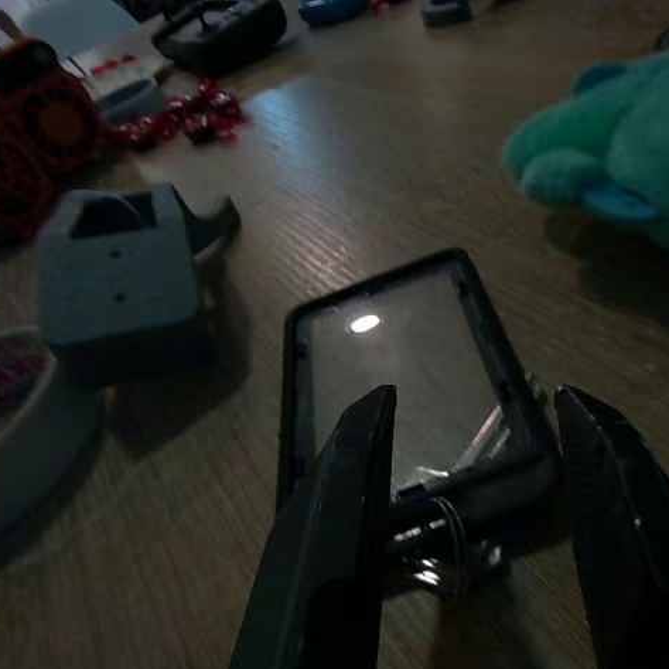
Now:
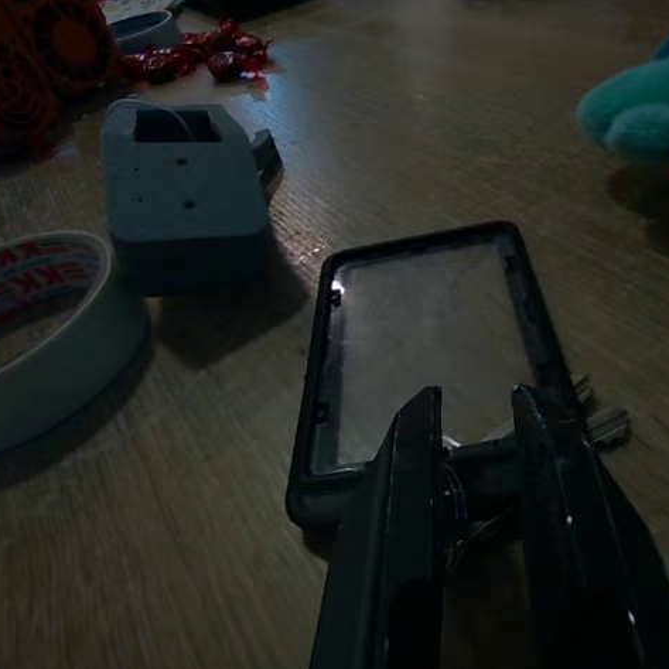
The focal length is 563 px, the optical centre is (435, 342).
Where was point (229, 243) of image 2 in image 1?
[161, 333]
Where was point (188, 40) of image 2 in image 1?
[172, 104]
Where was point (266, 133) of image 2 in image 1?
[225, 199]
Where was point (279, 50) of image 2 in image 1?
[251, 104]
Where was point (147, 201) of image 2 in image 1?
[80, 300]
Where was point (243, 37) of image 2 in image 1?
[219, 95]
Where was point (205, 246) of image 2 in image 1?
[137, 338]
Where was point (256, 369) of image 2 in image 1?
[191, 457]
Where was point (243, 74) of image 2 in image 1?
[217, 133]
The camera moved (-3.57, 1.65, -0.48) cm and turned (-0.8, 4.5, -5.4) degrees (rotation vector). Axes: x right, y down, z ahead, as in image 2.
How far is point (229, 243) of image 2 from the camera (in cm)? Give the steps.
Match in image 1: (161, 333)
Lens distortion: small
Corrected for the turn = (161, 333) rotated by (0.8, -4.5, 5.4) degrees = (106, 296)
Parallax in x = 106 − 229 = -123 px
Pixels from centre = 106 − 435 = -329 px
Depth = (focal length × move right − pixels from centre × move ahead) / parallax = (563 × (-3.57) − (-329) × (-0.48)) / (-123) = (-2009.91 − 157.92) / (-123) = -2167.83 / (-123) = 17.6 cm
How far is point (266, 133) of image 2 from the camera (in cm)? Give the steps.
Match in image 1: (225, 199)
Lens distortion: small
Corrected for the turn = (225, 199) rotated by (0.8, -4.5, 5.4) degrees = (188, 164)
Parallax in x = 188 − 266 = -78 px
Pixels from centre = 188 − 435 = -247 px
Depth = (focal length × move right − pixels from centre × move ahead) / parallax = (563 × (-3.57) − (-247) × (-0.48)) / (-78) = (-2009.91 − 118.56) / (-78) = -2128.47 / (-78) = 27.3 cm
